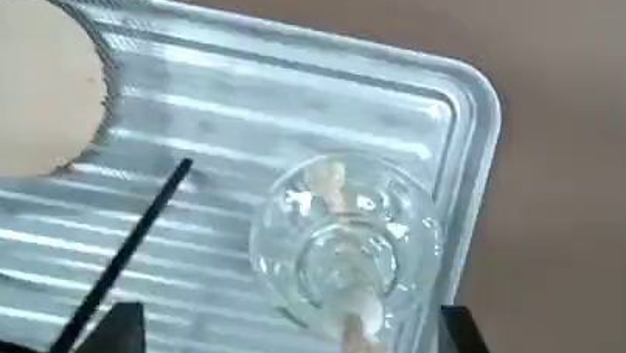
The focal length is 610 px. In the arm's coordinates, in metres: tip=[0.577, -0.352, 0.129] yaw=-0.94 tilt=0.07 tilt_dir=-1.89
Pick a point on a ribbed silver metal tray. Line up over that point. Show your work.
Ribbed silver metal tray: at (246, 95)
Spot straight below the gripper: (301, 185)
Gap right in the picture ~ -0.024 m
Gap up in the picture ~ 0.042 m
Picture right, in the arm's axes = (cos(yaw), sin(yaw)) = (cos(-0.94), sin(-0.94)) = (0.590, -0.808)
Picture up, in the arm's axes = (-sin(yaw), cos(yaw)) = (0.808, 0.590)
Move = gap right * picture right + gap up * picture up = -0.024 * (0.590, -0.808) + 0.042 * (0.808, 0.590) = (0.020, 0.044) m
New position = tip + move = (0.577, -0.352) + (0.020, 0.044) = (0.597, -0.308) m
Length of the move = sqrt(0.020**2 + 0.044**2) = 0.048 m
Lined up before moving (within 0.02 m)? 0.048 >= 0.02, so no
